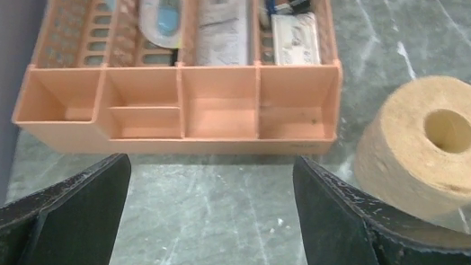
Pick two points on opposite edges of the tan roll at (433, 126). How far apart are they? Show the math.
True size ≈ 13.1 cm
Opposite edges: (433, 76), (433, 216)
Size in the image = 216 − 76 = 140 px
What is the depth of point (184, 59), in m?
0.39
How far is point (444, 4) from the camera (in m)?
0.49
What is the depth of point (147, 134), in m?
0.41
